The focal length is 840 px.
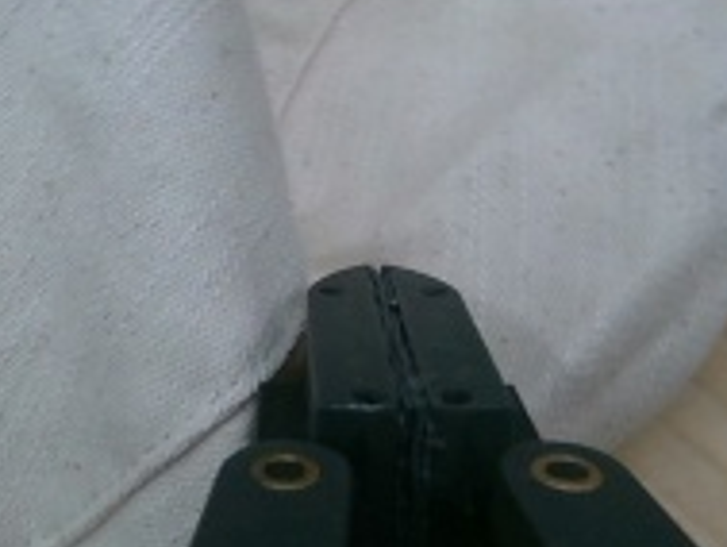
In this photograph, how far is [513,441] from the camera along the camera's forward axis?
3.23 inches

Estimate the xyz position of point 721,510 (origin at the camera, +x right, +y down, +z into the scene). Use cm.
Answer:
(5.2, 3.5, 12.5)

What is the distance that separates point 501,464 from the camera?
7.5 cm

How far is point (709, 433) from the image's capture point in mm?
131

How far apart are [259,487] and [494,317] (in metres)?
0.064

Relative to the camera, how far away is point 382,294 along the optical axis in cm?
11.9

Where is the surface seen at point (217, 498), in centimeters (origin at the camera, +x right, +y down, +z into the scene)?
(-1.2, 1.9, 6.9)

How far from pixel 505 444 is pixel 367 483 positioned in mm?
14

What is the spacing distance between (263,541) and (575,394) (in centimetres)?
6.6

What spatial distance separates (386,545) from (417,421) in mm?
12

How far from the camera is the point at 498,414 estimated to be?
0.081m

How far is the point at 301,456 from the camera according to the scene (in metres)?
0.076

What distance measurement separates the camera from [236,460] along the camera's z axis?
7.4cm

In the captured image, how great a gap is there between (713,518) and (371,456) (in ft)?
0.223

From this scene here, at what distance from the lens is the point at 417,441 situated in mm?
81

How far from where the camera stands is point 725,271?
0.131m

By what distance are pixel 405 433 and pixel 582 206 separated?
70 mm

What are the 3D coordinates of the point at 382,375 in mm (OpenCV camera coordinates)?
(2, 11, 87)
